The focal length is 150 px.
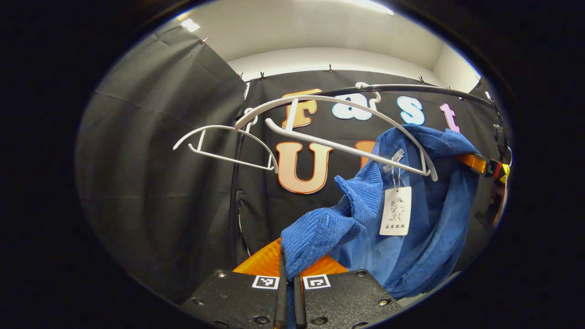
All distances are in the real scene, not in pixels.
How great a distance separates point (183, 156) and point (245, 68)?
1.805 meters

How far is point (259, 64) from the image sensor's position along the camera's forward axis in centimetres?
148.9

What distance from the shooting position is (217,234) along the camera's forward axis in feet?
2.160

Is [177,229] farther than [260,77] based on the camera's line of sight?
No

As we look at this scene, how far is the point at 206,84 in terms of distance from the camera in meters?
0.584

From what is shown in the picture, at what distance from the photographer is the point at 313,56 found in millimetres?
1308

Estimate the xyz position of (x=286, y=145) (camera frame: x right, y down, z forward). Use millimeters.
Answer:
(-31, -129, 812)

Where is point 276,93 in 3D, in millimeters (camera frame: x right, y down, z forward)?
(-101, -554, 865)

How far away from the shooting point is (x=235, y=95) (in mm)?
846

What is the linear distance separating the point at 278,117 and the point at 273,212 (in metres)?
0.646

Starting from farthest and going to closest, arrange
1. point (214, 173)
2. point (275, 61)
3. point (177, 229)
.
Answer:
point (275, 61), point (214, 173), point (177, 229)

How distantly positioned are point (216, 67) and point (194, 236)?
109.4 cm

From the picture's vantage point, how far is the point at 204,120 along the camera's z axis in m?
0.622

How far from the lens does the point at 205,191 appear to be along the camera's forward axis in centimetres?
63.3

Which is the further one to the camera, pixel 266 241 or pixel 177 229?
pixel 266 241

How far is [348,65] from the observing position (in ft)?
3.507

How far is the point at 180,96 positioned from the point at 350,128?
34.42 inches
